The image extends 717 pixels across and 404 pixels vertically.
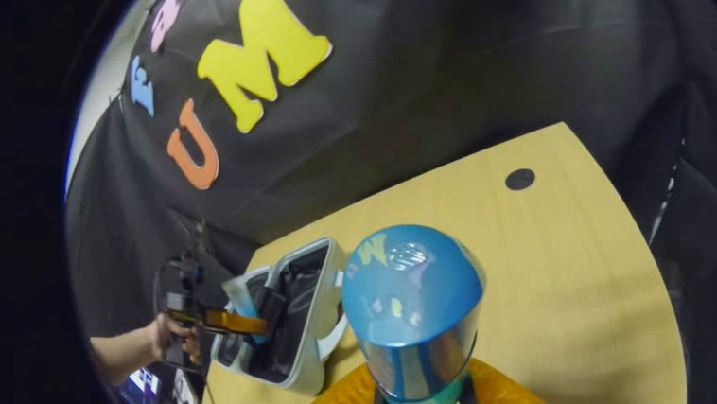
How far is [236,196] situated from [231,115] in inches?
9.61

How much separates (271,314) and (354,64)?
23.05 inches

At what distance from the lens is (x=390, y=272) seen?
0.217 ft

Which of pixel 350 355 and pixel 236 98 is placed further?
pixel 236 98

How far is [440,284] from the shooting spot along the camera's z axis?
0.203ft

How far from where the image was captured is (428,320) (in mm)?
57

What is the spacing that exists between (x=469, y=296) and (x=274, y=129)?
72.9cm

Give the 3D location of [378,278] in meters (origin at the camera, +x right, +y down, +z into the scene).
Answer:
(0.004, 0.019, 0.067)

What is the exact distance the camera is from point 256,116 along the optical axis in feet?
2.263

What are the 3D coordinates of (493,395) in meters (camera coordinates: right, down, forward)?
(0.046, 0.078, 0.084)

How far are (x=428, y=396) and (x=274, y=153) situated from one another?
744 mm

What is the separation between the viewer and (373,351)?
0.063m

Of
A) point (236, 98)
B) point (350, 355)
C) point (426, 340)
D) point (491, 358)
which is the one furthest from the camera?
point (236, 98)

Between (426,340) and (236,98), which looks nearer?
(426,340)

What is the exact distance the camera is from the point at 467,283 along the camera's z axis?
0.063 meters

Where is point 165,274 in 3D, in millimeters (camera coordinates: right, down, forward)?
(-619, 220, 807)

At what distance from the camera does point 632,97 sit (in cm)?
49.1

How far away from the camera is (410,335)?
57 millimetres

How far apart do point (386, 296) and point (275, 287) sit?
611 millimetres

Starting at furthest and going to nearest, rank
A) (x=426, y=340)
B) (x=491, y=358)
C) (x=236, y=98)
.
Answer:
(x=236, y=98)
(x=491, y=358)
(x=426, y=340)

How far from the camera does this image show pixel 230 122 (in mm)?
695

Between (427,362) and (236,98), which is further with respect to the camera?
(236,98)

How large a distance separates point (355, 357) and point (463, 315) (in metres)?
0.437
